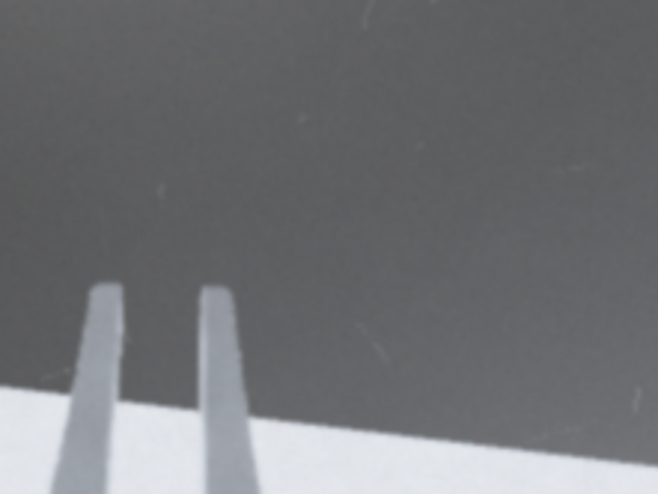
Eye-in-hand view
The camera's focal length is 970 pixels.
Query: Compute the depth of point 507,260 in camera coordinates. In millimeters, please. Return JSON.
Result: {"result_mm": 293}
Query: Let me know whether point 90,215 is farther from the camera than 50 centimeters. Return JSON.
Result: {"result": false}
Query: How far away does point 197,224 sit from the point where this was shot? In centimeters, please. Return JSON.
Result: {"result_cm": 26.8}
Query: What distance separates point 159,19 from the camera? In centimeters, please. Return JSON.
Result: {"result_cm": 21.4}
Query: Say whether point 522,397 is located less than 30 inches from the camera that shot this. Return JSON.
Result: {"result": true}
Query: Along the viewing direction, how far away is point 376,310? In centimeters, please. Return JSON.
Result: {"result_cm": 30.5}
